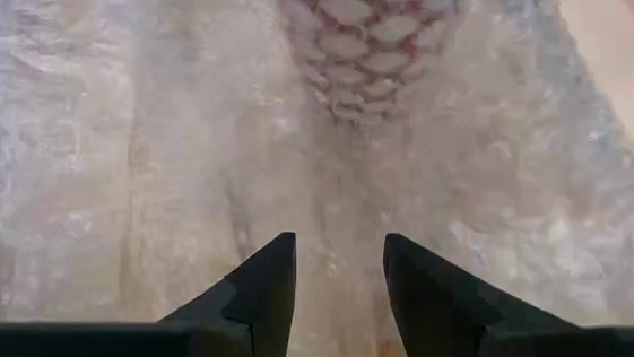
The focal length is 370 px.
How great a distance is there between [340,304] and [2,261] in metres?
0.20

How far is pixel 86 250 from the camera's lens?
215 mm

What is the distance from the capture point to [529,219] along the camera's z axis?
0.18 metres

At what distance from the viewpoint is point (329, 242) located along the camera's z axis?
0.604ft

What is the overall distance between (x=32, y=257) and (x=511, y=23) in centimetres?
32.6

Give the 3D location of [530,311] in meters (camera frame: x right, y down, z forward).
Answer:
(0.037, 0.023, 0.063)

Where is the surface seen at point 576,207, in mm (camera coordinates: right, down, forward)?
(129, 14, 182)

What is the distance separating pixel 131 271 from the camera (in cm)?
20.8

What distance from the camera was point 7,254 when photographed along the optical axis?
0.21 metres

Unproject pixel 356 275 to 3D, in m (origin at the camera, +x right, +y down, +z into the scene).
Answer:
(0.019, 0.047, 0.177)

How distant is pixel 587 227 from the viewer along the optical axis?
0.18m

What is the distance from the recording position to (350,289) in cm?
17.4

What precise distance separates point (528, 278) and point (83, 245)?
24.4 cm

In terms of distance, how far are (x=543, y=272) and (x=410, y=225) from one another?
0.209ft

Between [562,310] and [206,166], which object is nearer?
[562,310]

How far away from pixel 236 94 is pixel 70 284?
0.15 meters

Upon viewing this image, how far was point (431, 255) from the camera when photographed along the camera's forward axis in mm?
89

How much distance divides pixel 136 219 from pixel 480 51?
230 mm

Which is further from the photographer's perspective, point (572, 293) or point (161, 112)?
point (161, 112)

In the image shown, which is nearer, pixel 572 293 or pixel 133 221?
pixel 572 293

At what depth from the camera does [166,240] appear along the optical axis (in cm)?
21.4
